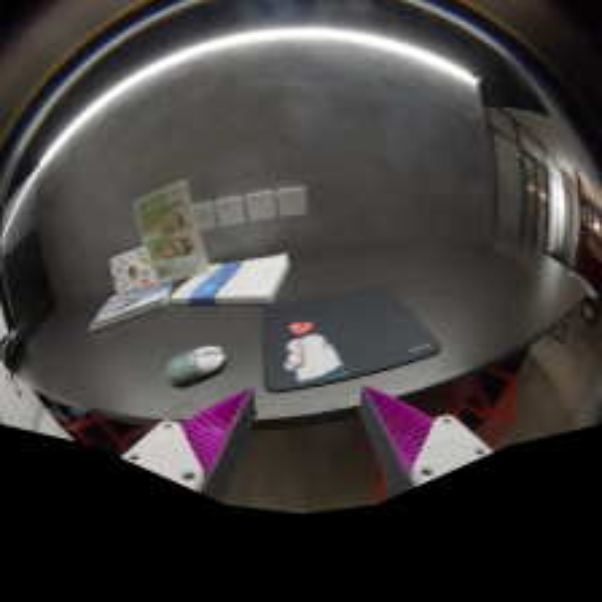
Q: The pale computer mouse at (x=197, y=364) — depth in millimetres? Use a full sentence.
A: The depth of the pale computer mouse at (x=197, y=364) is 334 millimeters.
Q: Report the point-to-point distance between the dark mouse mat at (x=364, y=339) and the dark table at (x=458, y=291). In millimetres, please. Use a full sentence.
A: In the real scene, the dark mouse mat at (x=364, y=339) and the dark table at (x=458, y=291) are separated by 329 millimeters, point to point.
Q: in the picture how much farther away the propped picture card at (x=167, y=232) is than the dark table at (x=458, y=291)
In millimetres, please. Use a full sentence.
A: Measured from the camera, the propped picture card at (x=167, y=232) sits behind the dark table at (x=458, y=291) by 132 millimeters.
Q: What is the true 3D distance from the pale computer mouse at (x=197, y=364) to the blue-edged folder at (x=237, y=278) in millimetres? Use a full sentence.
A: The distance separating the pale computer mouse at (x=197, y=364) and the blue-edged folder at (x=237, y=278) is roughly 331 millimeters.
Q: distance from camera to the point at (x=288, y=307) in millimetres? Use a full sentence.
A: From where the picture was taken, the point at (x=288, y=307) is about 510 millimeters away.
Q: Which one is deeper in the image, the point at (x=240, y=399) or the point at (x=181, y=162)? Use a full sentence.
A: Depth comparison of the point at (x=181, y=162) and the point at (x=240, y=399): the farther is the point at (x=181, y=162).
